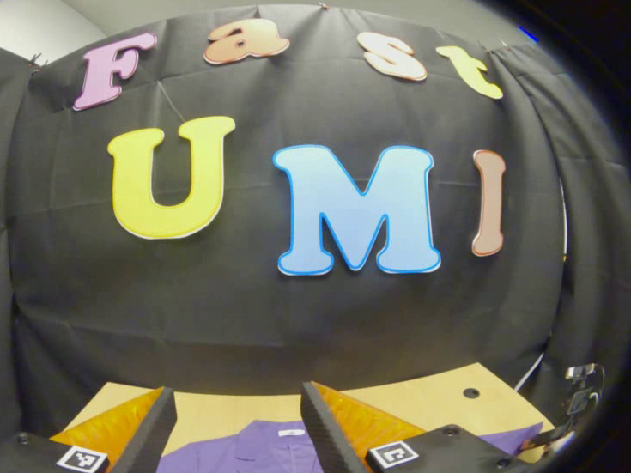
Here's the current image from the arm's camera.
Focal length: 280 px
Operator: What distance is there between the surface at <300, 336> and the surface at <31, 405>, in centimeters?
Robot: Straight line: 119.6cm.
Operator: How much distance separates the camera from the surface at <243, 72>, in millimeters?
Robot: About 667mm from the camera.
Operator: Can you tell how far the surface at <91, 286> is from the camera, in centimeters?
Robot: Somewhere near 58.7cm.
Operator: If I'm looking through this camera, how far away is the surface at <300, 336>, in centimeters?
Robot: That's 65.3cm.
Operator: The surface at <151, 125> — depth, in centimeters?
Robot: That's 63.7cm.
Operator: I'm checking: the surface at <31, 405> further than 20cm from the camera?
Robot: yep
